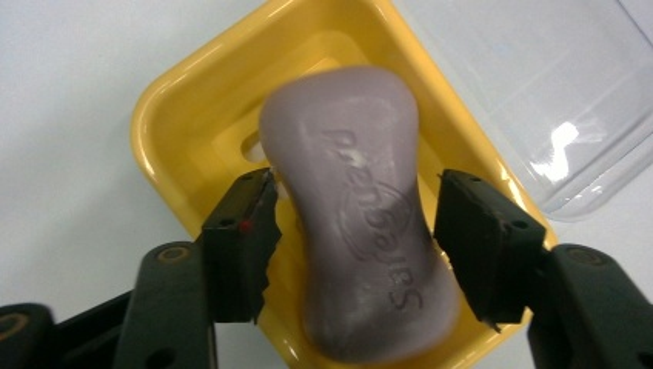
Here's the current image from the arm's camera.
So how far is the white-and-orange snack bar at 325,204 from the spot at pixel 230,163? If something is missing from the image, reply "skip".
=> skip
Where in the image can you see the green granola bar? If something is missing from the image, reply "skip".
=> skip
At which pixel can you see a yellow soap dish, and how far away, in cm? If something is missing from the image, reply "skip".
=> 177,99, 10.3 cm
